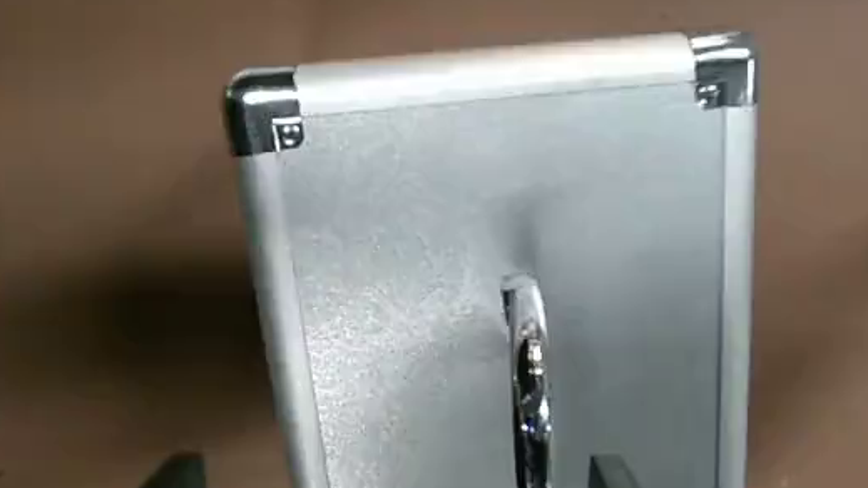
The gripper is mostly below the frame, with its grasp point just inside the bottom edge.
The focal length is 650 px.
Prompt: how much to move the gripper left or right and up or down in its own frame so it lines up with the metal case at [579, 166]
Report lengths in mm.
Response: 50 mm to the right, 72 mm up.

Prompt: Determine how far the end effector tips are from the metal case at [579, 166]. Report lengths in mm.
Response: About 99 mm.

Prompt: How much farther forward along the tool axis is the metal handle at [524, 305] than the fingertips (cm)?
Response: About 4.1 cm.

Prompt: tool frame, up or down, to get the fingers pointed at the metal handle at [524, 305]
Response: Up.

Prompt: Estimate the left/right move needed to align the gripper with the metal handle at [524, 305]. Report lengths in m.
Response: 0.034 m to the right.

